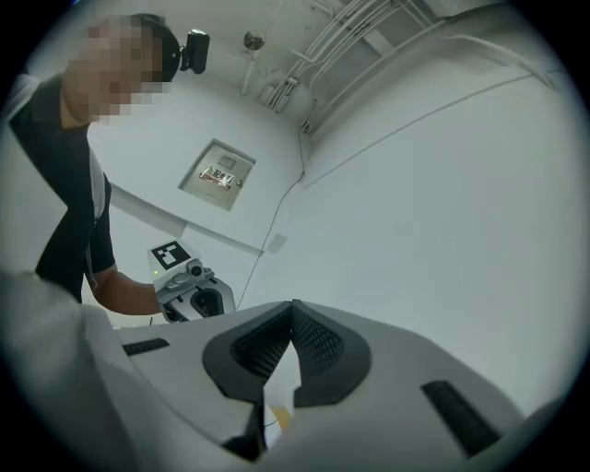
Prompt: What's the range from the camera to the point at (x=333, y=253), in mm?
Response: 636mm

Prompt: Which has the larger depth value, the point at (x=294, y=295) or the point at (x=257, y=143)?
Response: The point at (x=257, y=143)

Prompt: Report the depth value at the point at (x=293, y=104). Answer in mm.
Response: 1299mm

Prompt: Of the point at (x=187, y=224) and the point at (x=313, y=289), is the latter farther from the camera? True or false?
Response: False

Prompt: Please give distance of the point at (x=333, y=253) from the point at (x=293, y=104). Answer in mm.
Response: 1765mm

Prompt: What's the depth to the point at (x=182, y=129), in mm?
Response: 909mm

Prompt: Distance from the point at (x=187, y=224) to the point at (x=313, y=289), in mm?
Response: 1051mm

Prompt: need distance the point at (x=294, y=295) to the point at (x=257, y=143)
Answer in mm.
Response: 1431mm

